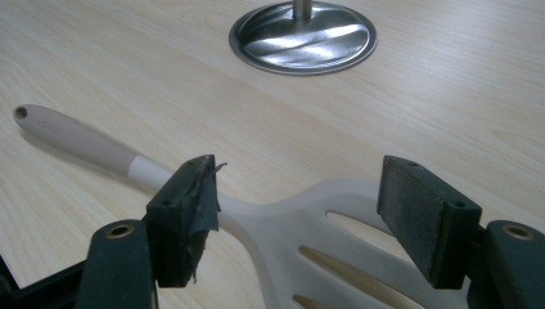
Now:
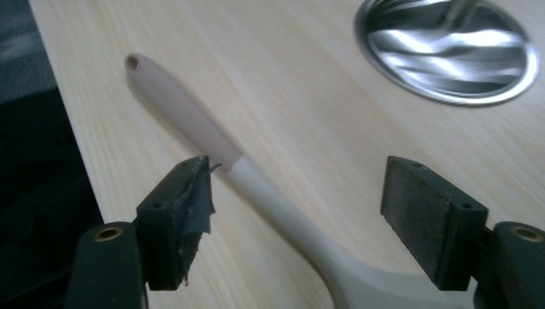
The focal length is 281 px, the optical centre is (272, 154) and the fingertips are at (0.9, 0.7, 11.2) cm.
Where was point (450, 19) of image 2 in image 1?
[299, 17]
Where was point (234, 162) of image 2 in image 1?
[130, 163]
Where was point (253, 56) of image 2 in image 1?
[145, 85]
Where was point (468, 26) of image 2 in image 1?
[316, 18]
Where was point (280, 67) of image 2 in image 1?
[171, 87]
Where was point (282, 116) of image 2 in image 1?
[177, 122]
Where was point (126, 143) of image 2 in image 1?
[25, 183]
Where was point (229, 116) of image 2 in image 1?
[127, 134]
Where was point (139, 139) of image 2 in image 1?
[39, 176]
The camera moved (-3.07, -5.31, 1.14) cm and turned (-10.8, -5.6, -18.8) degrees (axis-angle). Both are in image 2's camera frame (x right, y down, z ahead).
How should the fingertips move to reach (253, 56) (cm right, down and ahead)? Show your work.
In image 1: (145, 85)
Lens distortion: small
With the camera's turn undone = (145, 85) rotated by (10.8, 5.6, 18.8) degrees = (206, -6)
Disparity in y = -6 - 56 = -62 px
Pixels from centre = -6 - 154 = -160 px
Depth = (focal length * move down - pixels from centre * move ahead) / disparity = (281 * (-5.31) - (-160) * 1.14) / (-62) = (-1492.11 - (-182.4)) / (-62) = -1309.71 / (-62) = 21.1 cm
Right of the camera = (x - centre x) * depth / focal length = (253 - 272) * 21.1 / 281 = -1.4 cm
Down from the camera = (y - centre y) * depth / focal length = (56 - 154) * 21.1 / 281 = -7.4 cm
Offset = (right, down, depth) - fingertips = (-1.4, -7.4, 21.1) - (0.9, 0.7, 11.2) = (-2.3, -8.1, 9.9) cm
Between the fingers? no
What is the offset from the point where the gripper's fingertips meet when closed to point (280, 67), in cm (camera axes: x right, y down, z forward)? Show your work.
In image 1: (171, 87)
Lens distortion: small
With the camera's turn undone = (171, 87) rotated by (10.8, 5.6, 18.8) degrees = (231, 4)
Disparity in y = 4 - 67 = -63 px
Pixels from centre = 4 - 154 = -150 px
Depth = (focal length * move down - pixels from centre * move ahead) / disparity = (281 * (-5.31) - (-150) * 1.14) / (-63) = (-1492.11 - (-171)) / (-63) = -1321.11 / (-63) = 21.0 cm
Right of the camera = (x - centre x) * depth / focal length = (280 - 272) * 21.0 / 281 = 0.6 cm
Down from the camera = (y - centre y) * depth / focal length = (67 - 154) * 21.0 / 281 = -6.5 cm
Offset = (right, down, depth) - fingertips = (0.6, -6.5, 21.0) - (0.9, 0.7, 11.2) = (-0.3, -7.2, 9.8) cm
Between the fingers? no
